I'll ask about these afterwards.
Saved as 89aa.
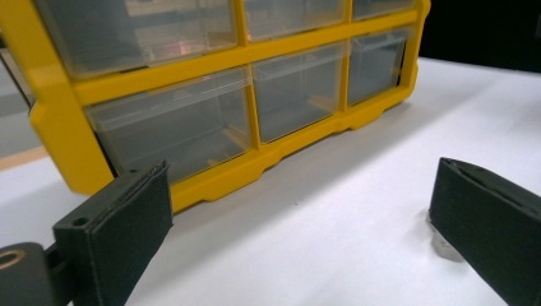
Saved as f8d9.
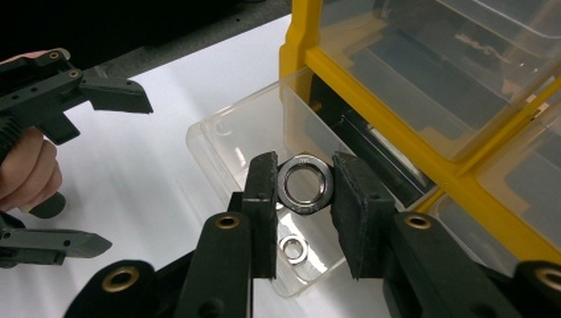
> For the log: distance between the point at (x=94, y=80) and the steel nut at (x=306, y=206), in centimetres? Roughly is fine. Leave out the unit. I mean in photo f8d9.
18
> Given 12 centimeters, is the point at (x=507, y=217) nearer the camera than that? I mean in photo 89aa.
yes
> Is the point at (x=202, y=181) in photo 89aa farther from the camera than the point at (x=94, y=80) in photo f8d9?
yes
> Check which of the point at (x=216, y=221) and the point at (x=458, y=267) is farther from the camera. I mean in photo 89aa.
point at (x=216, y=221)
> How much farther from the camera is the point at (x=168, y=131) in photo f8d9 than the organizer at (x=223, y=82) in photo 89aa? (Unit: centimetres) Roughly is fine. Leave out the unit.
10
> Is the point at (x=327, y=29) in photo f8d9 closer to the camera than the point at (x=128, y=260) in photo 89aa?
no
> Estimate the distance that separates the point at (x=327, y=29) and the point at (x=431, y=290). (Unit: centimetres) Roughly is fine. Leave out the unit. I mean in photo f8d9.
16
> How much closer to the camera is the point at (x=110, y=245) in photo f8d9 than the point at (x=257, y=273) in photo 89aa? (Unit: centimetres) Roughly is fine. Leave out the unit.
3
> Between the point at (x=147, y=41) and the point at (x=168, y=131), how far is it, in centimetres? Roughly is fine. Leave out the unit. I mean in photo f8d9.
100
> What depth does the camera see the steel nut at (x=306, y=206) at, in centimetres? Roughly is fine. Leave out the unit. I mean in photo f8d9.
9
